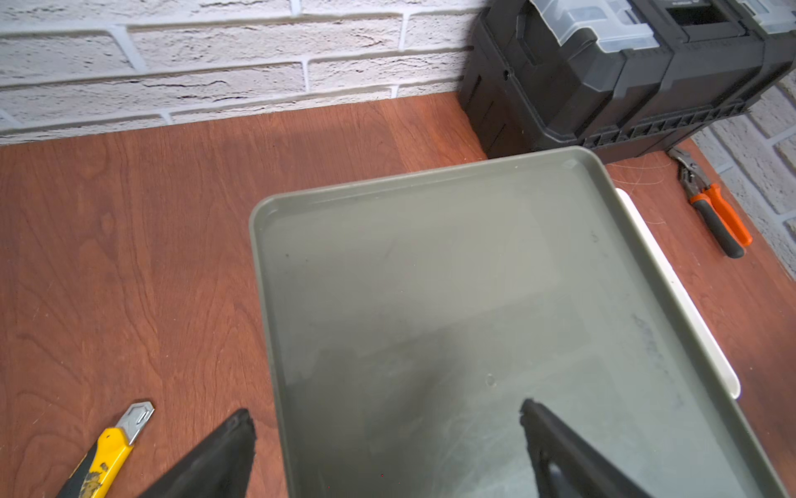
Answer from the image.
Estimate the sideways and vertical offset of the black toolbox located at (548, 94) from the gripper's line of sight. Round it. Reply in plain English.
Answer: Centering the claw on the black toolbox means moving it 18 cm right and 10 cm up.
The yellow-black utility knife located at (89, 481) — how much sideways and how much up or down to line up? Round it. Reply in plain English.
Answer: The lateral and vertical move bringing the gripper in line with the yellow-black utility knife is 26 cm left and 18 cm down.
What advance is still needed to bring the fingertips level with the black toolbox? Round it. Reply in plain English.
Answer: The approach depth from the fingertips to the black toolbox is about 29 cm.
